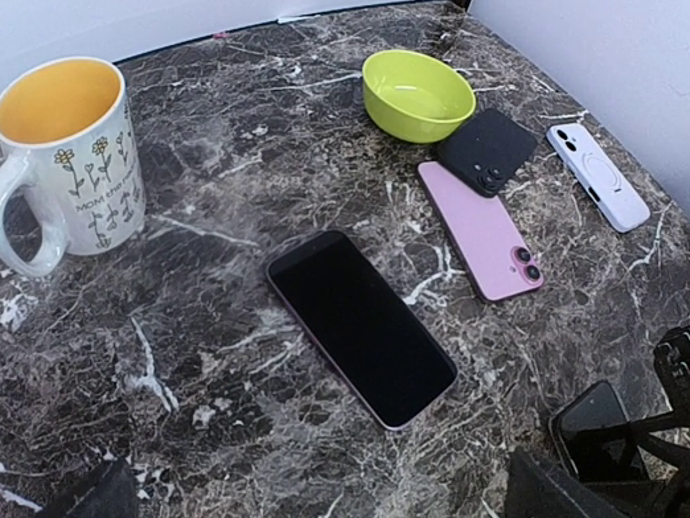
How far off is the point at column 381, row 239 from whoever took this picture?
36.2 centimeters
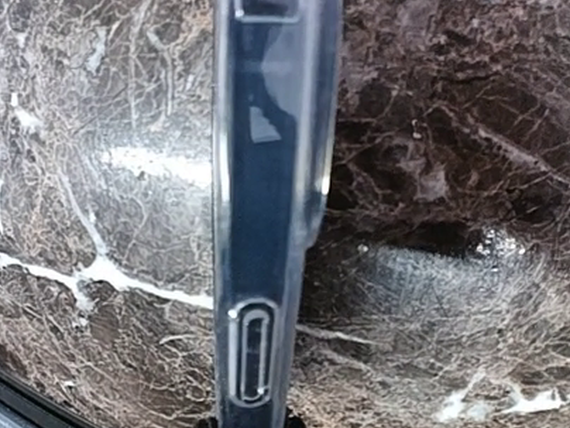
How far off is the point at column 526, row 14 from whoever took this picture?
9.6 centimeters
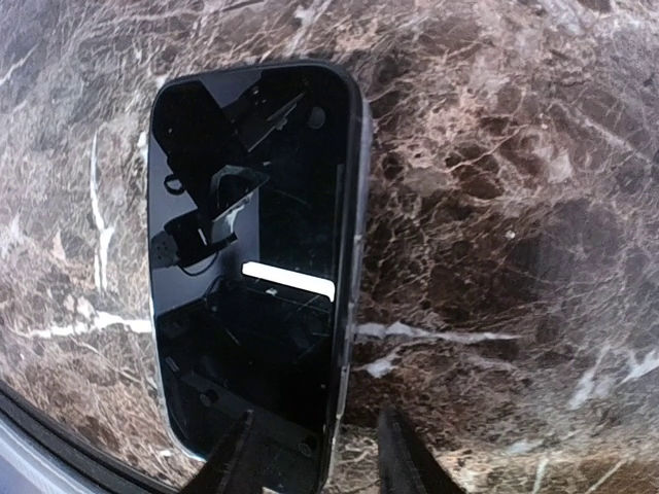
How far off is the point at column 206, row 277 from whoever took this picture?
10.9 centimeters
